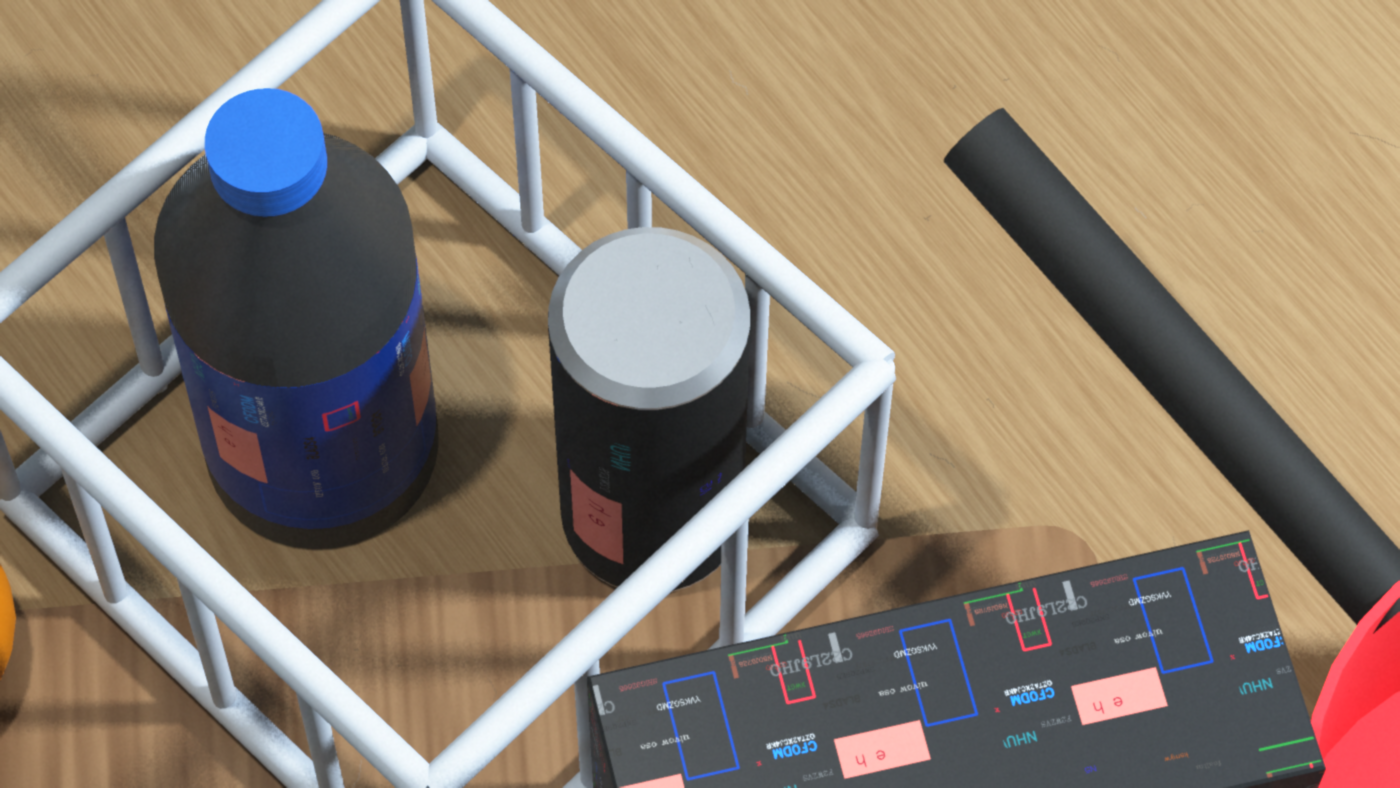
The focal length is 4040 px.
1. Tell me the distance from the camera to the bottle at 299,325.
The bottle at 299,325 sits about 105.1 centimetres away.
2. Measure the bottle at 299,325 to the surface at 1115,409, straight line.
Around 26.8 centimetres.
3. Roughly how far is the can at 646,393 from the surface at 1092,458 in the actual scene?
Close to 19.1 centimetres.
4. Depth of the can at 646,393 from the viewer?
I'd say 104.6 centimetres.
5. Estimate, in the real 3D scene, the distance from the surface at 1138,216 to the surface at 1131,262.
Looks like 13.7 centimetres.
